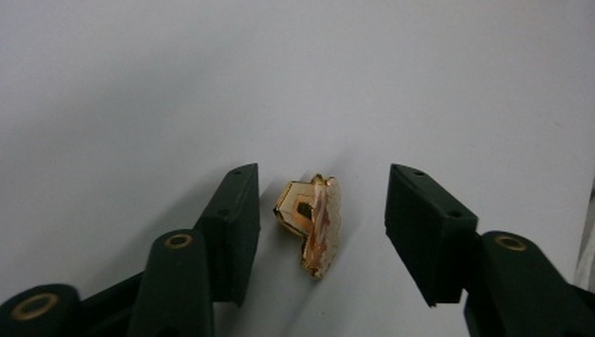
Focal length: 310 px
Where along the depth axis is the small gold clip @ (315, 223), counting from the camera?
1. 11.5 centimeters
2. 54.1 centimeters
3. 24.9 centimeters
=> 1
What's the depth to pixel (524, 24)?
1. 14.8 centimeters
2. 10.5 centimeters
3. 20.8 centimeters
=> 3
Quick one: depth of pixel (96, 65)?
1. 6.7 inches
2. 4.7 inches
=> 2
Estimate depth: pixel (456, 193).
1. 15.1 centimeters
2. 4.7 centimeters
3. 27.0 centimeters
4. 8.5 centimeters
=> 1
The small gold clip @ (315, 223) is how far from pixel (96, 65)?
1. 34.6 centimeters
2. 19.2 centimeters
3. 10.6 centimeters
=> 3
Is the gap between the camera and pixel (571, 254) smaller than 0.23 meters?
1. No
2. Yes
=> 2
